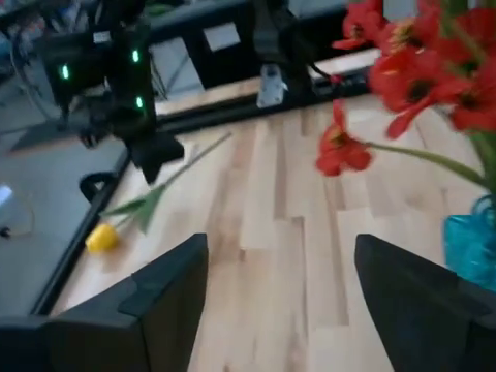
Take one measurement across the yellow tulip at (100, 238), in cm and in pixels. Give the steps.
Real size ≈ 3.8 cm
Opposite edges: (96, 228), (107, 251)
Size in pixels = sqrt((107 - 96)^2 + (251 - 228)^2) = 25 px
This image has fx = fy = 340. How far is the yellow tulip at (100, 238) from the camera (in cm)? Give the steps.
Distance = focal length * real size / size in pixels = 340 * 3.8 / 25 = 51.7 cm
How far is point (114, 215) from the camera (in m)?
0.56
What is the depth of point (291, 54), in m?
0.58
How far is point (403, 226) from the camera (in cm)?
39.9
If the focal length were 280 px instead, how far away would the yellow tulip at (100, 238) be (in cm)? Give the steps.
Distance = focal length * real size / size in pixels = 280 * 3.8 / 25 = 42.6 cm
